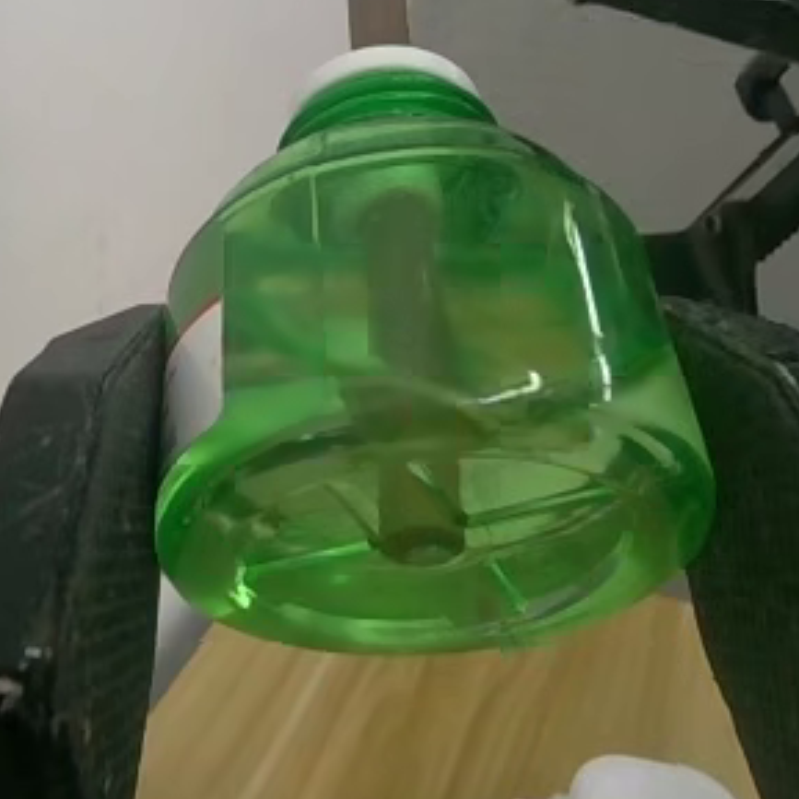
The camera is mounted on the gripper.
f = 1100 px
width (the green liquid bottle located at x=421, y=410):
38 millimeters
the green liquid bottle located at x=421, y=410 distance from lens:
72 millimeters
